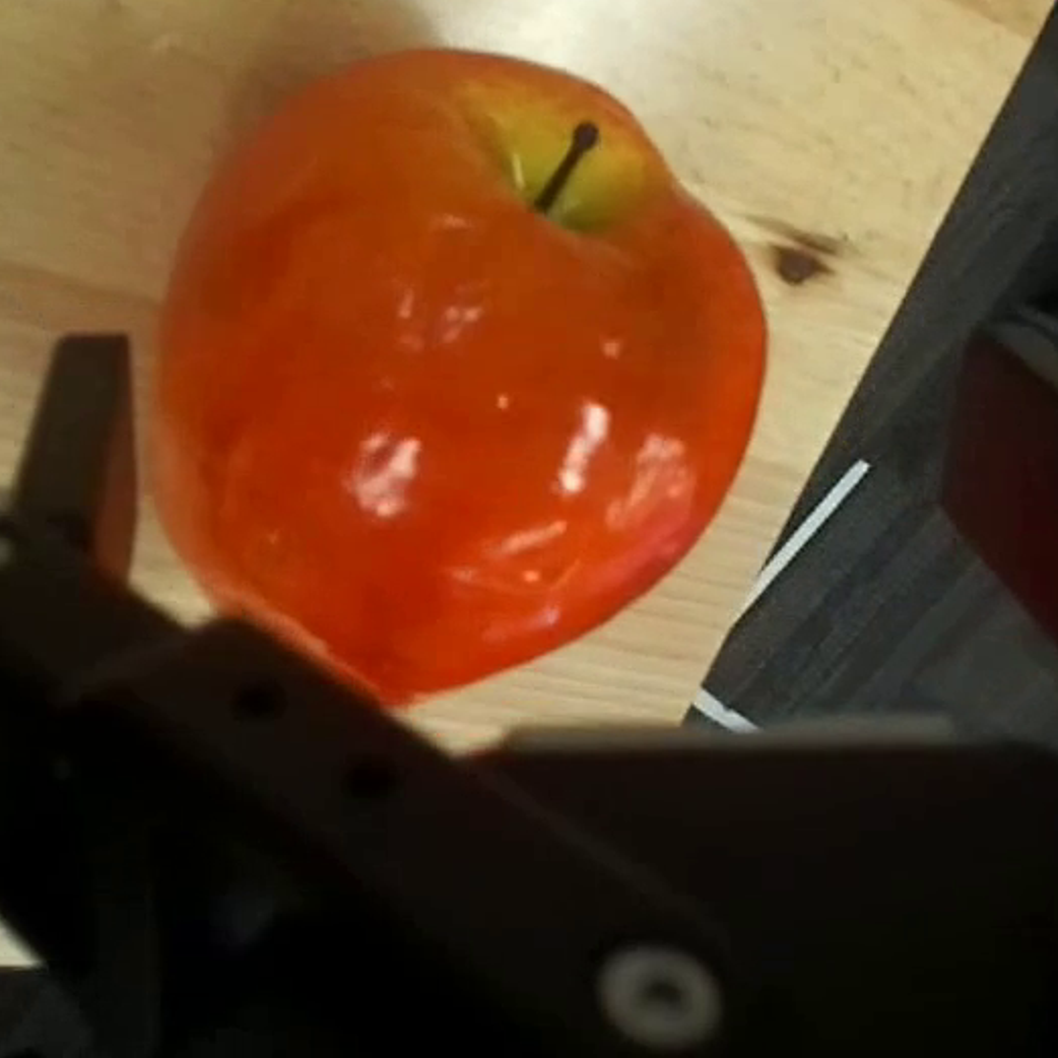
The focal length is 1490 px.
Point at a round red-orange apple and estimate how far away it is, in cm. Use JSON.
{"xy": [464, 323], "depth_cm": 16.2}
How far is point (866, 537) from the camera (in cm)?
159.7
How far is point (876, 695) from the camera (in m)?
1.702
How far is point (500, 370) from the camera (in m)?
0.161
